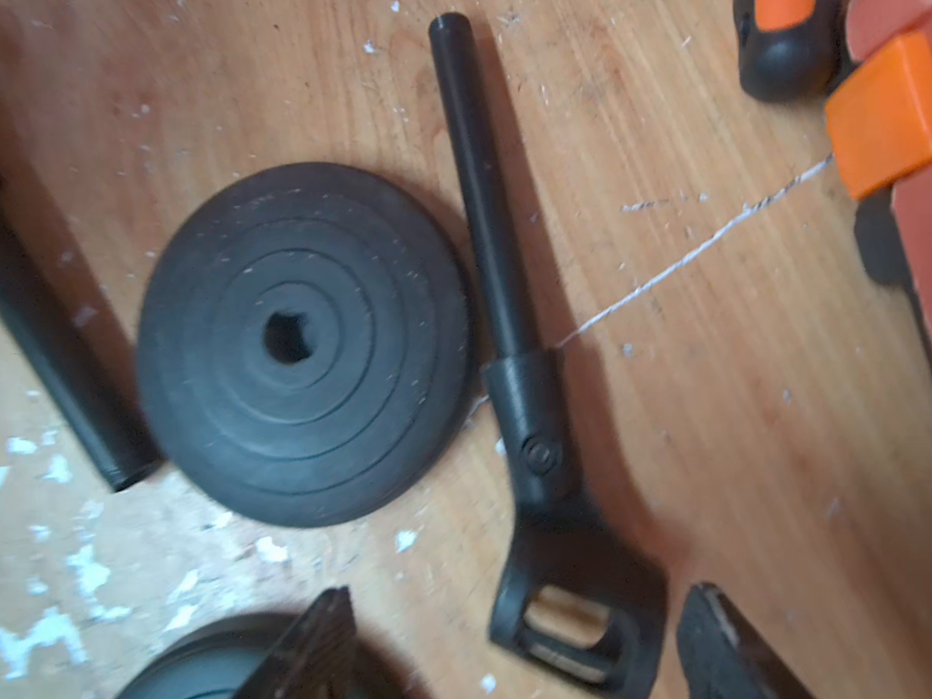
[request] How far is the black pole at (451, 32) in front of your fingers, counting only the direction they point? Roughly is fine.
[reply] roughly 14 cm
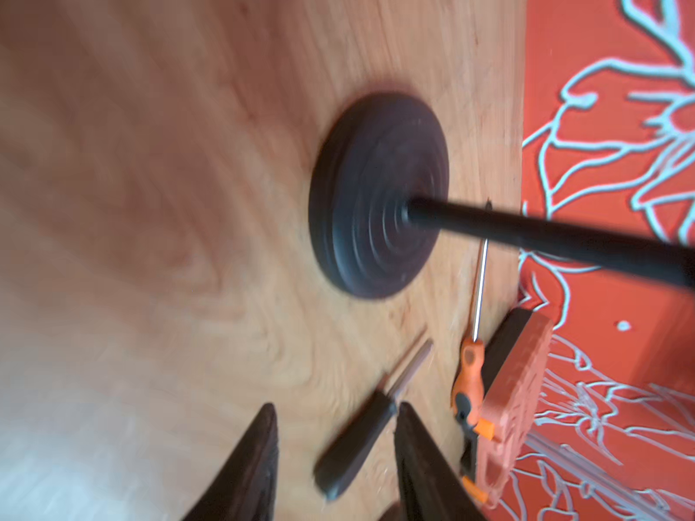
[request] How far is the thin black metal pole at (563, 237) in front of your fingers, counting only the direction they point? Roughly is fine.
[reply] roughly 5 cm
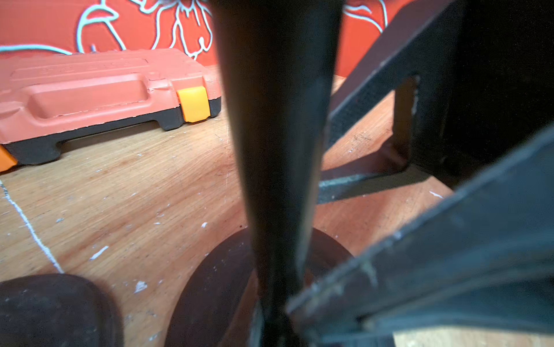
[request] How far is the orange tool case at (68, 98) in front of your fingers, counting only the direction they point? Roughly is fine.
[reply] roughly 15 cm
